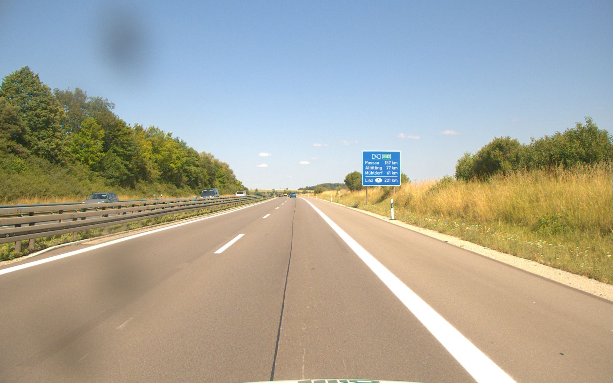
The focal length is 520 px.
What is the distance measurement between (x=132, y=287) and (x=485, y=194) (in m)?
16.5

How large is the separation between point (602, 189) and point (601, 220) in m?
2.07

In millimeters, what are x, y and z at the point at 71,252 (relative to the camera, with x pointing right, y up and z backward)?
(-6084, -1541, -13064)

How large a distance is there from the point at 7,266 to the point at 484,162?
81.4ft

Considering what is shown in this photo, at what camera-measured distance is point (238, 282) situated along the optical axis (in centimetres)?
866

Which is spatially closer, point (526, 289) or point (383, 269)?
point (526, 289)

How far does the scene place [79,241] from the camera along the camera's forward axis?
15.5 metres

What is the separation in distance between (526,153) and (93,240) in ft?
64.1

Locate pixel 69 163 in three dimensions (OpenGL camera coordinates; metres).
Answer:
(-31.32, 3.09, -66.59)

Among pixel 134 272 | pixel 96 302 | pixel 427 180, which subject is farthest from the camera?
pixel 427 180

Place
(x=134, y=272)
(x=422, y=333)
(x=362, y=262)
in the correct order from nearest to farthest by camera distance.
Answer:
(x=422, y=333)
(x=134, y=272)
(x=362, y=262)

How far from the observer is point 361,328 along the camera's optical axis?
5750mm

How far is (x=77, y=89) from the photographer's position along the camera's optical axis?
72644mm

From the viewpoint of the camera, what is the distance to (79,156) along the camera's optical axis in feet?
224

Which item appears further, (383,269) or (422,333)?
(383,269)

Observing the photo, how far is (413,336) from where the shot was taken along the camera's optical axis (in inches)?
218

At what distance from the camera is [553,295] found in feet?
24.9

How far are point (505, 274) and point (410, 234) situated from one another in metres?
7.85

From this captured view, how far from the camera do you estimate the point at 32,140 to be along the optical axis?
184ft

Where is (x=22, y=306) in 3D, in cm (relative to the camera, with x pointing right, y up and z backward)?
(-386, -150, -690)

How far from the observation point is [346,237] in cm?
1658

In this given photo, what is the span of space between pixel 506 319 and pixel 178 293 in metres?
4.62

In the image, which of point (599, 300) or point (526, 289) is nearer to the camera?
point (599, 300)
